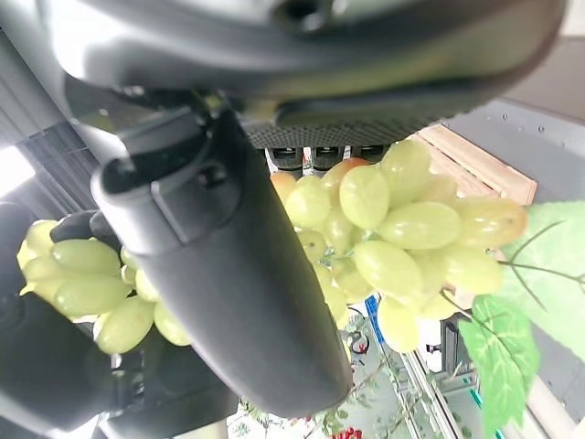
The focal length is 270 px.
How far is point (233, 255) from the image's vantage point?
6.0 centimetres

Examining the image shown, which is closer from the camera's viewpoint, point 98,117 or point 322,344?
point 98,117

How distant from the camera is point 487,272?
0.124 m

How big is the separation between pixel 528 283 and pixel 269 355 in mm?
130

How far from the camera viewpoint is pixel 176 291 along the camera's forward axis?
60 mm

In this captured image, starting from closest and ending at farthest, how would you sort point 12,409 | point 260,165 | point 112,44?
point 112,44, point 260,165, point 12,409

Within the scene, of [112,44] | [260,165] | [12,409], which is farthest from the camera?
[12,409]

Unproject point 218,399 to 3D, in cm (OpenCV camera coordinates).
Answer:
(-4.2, 9.7, 15.5)

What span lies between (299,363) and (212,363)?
0.023 meters

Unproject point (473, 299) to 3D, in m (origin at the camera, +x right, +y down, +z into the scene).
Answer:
(0.096, 0.038, 0.146)

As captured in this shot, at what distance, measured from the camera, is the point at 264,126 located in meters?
0.071

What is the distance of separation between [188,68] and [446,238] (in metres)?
0.109

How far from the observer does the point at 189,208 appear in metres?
0.054

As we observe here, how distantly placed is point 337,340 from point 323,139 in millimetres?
66

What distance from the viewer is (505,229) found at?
124mm

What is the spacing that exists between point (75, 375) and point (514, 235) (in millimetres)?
214

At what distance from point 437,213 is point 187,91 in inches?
3.89

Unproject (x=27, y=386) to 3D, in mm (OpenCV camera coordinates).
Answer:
(-116, 69, 117)

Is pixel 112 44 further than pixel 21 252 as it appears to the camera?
No

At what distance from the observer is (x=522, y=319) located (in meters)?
0.127

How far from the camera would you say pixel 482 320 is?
0.456 ft

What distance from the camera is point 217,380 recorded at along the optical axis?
0.156 m

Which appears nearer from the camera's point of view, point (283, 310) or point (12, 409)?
point (283, 310)
